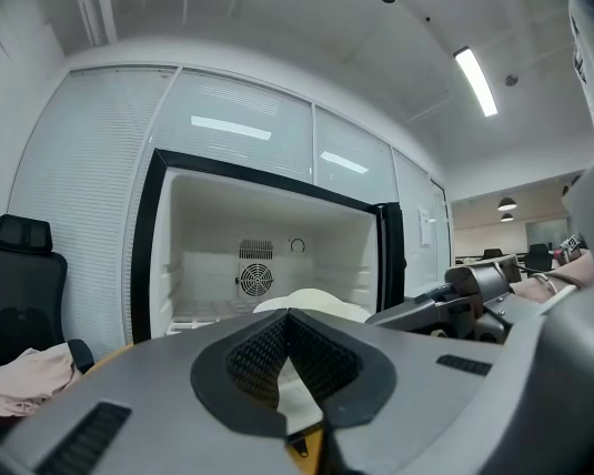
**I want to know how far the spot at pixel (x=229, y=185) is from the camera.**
18.5 centimetres

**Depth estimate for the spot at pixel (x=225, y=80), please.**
84.5 centimetres

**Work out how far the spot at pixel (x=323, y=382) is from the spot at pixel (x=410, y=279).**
196.3 centimetres

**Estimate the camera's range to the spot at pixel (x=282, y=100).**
104.5 centimetres

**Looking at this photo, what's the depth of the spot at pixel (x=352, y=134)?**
135.6 centimetres

